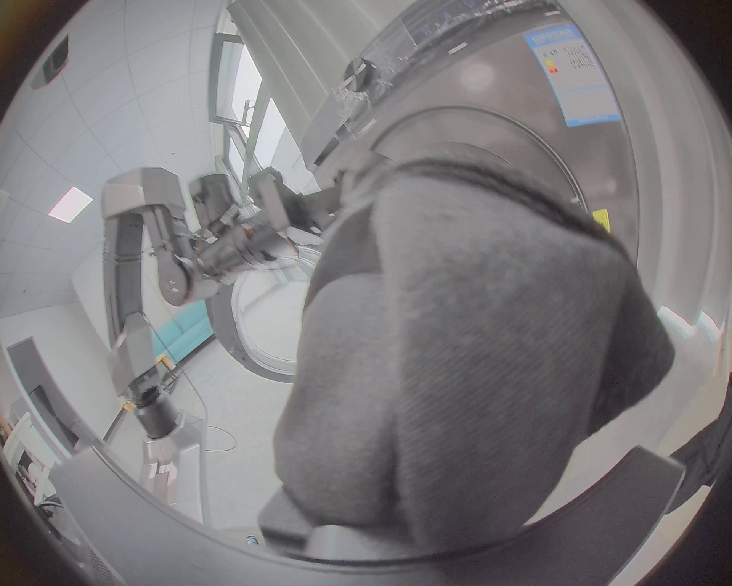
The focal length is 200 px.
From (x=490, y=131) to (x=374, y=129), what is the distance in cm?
18.6

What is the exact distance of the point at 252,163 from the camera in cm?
214.8

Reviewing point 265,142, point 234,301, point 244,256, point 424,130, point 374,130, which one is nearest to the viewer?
point 244,256

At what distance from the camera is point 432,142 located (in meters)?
0.237

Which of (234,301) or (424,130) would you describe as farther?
(234,301)

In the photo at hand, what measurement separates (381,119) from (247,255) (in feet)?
0.942

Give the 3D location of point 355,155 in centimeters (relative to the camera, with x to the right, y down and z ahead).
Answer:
(-2.2, -26.7, 33.9)

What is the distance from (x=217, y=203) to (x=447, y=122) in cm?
30.8

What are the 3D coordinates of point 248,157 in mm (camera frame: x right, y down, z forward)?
(-1567, -1792, 2065)

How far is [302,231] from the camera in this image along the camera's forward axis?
16.6 centimetres

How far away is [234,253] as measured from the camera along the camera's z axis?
182mm

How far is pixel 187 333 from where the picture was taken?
8.696ft

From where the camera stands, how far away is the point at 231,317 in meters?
0.418

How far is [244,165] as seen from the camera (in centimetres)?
215.5

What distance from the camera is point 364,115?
0.859ft

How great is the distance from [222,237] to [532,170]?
1.191 feet

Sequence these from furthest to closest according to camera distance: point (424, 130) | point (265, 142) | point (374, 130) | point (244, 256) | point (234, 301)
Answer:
point (265, 142), point (234, 301), point (374, 130), point (424, 130), point (244, 256)

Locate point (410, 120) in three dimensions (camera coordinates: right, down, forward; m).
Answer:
(0.065, -0.253, 0.231)

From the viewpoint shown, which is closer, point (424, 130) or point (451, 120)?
point (451, 120)

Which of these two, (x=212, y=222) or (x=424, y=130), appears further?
(x=424, y=130)

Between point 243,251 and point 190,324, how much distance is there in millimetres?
3895

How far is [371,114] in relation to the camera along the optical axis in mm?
254

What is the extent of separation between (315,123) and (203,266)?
390 millimetres
